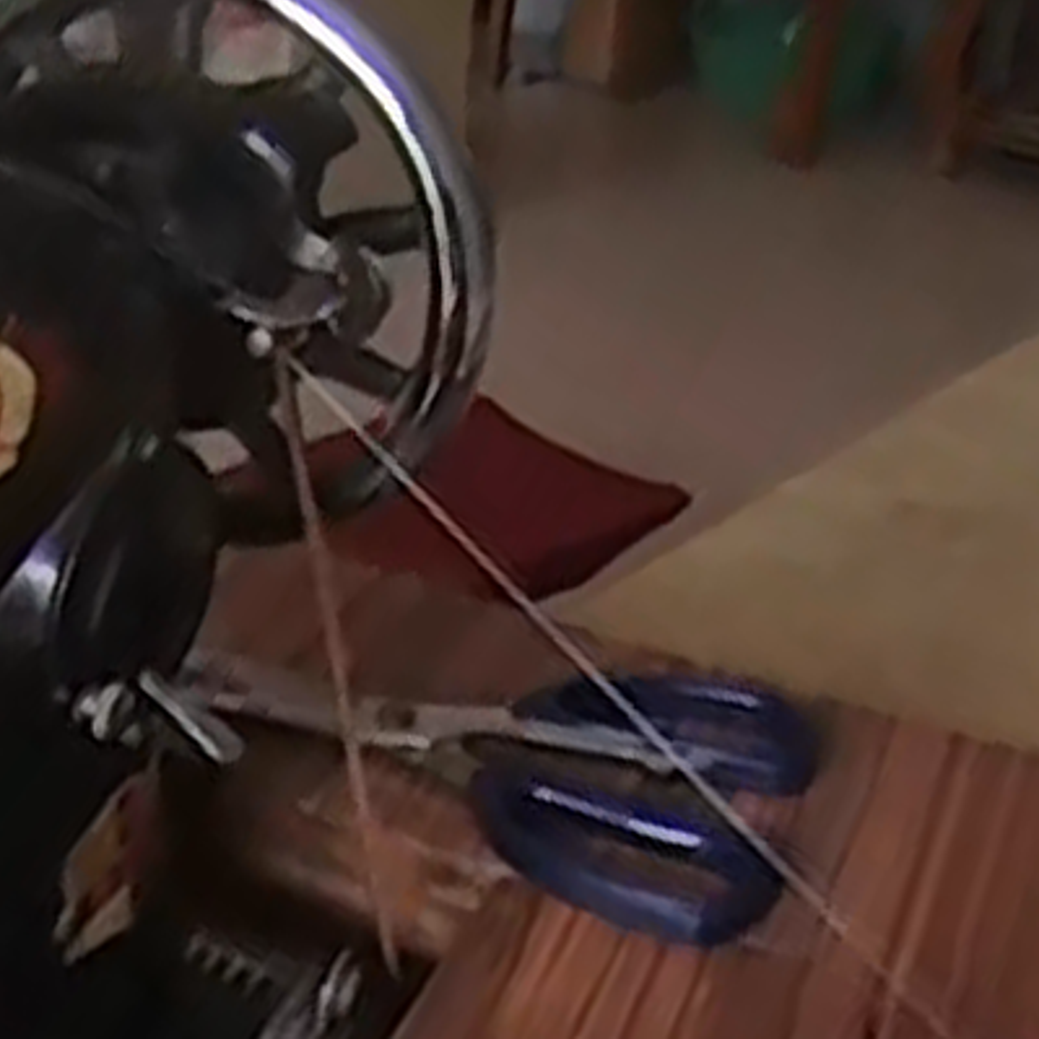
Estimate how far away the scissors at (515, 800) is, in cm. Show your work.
Edge pixels: (174, 696), (745, 842)
Real span parallel to the image plane ≈ 15.6 cm
Span in pixels = √((745 − 174)² + (842 − 696)²) = 589 px
Focal length ≈ 2070 px
Distance = focal length × real span ÷ span in pixels = 2070 × 15.6 ÷ 589 = 54.8 cm
